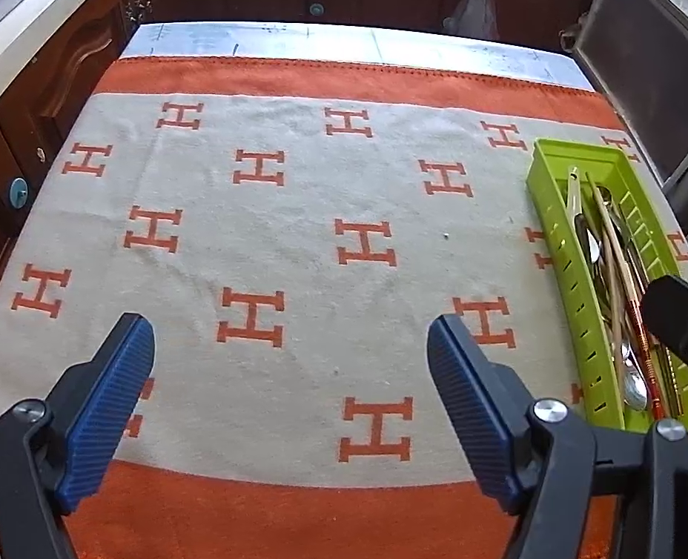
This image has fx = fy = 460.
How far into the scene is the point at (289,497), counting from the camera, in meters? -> I'd say 0.264 m.
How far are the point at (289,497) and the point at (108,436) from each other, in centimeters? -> Around 20.8 cm, point to point.
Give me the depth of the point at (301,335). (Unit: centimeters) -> That's 32.3 cm.
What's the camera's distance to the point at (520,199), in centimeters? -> About 41.5 cm.
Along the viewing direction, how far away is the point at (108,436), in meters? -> It's about 0.085 m away.
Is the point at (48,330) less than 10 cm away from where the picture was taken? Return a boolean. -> false
